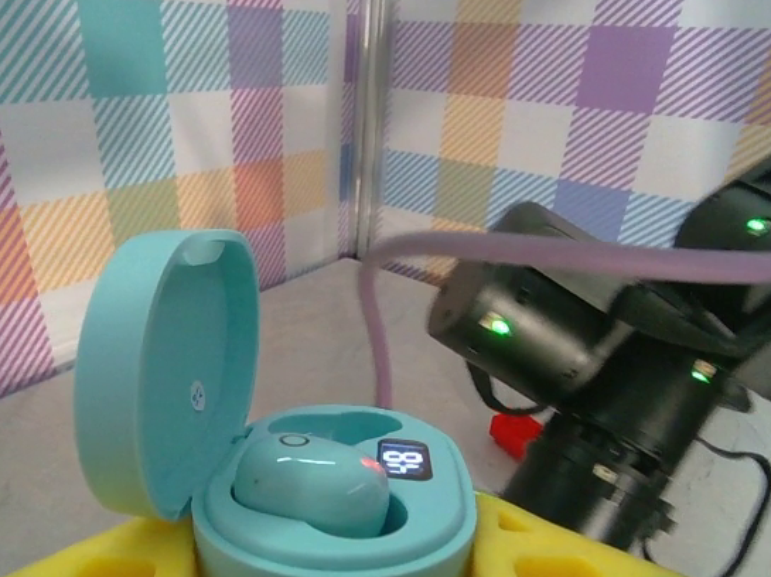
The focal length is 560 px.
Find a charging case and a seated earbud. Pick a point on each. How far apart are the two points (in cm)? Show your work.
Charging case: pixel (167, 342), depth ≈ 7.8 cm
Seated earbud: pixel (319, 482), depth ≈ 6.8 cm
Gap across the image ≈ 2.7 cm
Depth gap = 7.8 − 6.8 = 1.0 cm
Total distance = √(gap across the image² + depth gap²) = √(2.7² + 1.0²) = 2.9 cm
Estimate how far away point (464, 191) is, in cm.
80.3
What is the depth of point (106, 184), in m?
0.566
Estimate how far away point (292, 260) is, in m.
0.833
